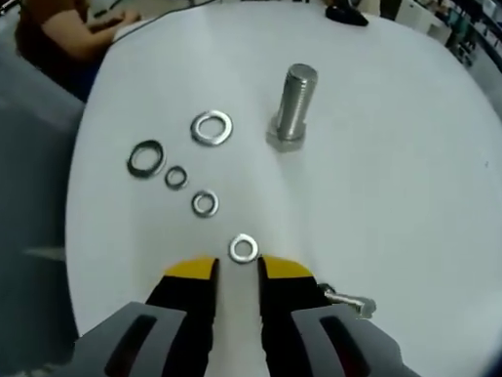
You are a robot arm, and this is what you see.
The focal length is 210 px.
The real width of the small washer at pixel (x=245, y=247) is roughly 1.9 centimeters.
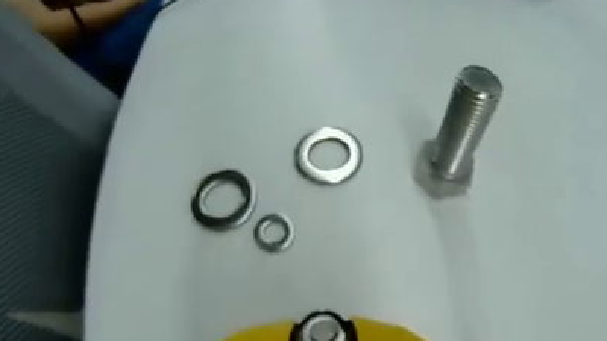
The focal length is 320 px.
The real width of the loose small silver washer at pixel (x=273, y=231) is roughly 1.9 centimeters.
